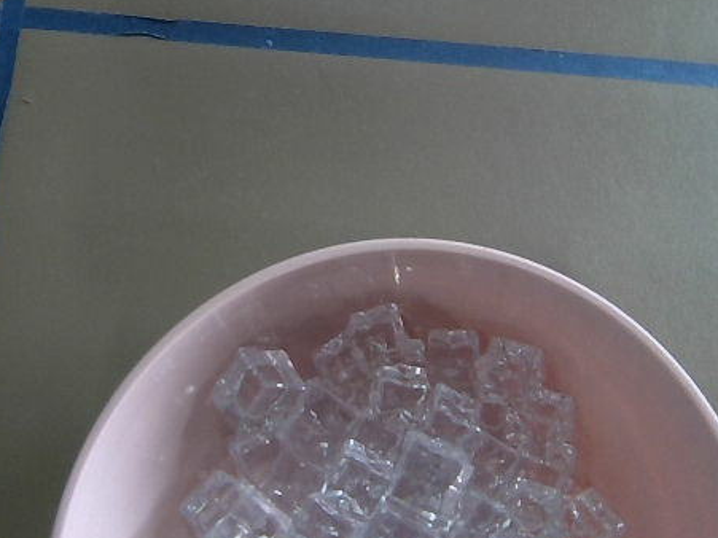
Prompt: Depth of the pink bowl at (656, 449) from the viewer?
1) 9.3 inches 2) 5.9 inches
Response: 1

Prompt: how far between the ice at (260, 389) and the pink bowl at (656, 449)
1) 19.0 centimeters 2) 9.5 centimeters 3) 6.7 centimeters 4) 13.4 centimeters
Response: 4

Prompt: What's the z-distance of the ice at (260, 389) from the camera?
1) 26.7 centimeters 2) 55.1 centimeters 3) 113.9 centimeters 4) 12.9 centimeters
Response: 1

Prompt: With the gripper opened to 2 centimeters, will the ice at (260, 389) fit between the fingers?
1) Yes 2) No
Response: 2

